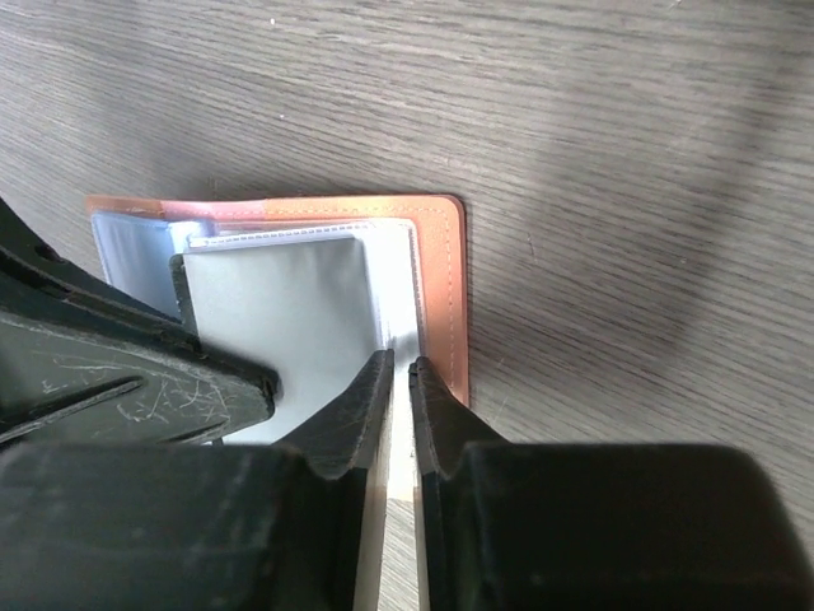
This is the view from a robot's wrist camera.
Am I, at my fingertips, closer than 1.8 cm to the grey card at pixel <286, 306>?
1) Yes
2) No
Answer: 2
